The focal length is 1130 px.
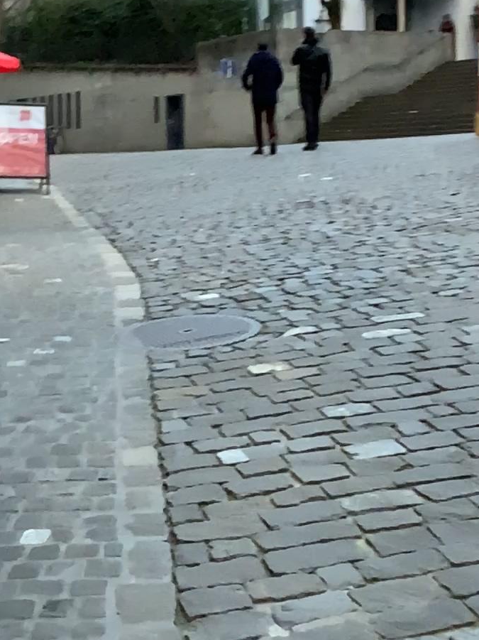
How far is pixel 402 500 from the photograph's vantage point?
331 cm

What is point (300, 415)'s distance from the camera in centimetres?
413

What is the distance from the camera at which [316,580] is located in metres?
2.84

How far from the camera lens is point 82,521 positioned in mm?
3227

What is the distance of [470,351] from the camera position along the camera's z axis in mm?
4837
